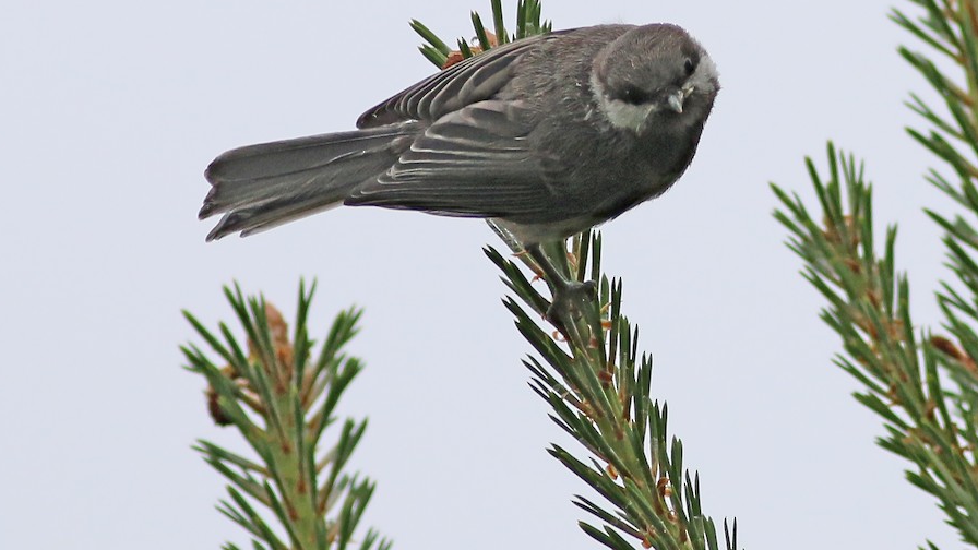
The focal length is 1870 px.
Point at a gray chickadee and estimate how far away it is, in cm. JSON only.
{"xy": [497, 138], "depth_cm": 42.3}
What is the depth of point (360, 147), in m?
0.42
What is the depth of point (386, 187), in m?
0.41
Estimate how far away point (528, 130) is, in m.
0.42
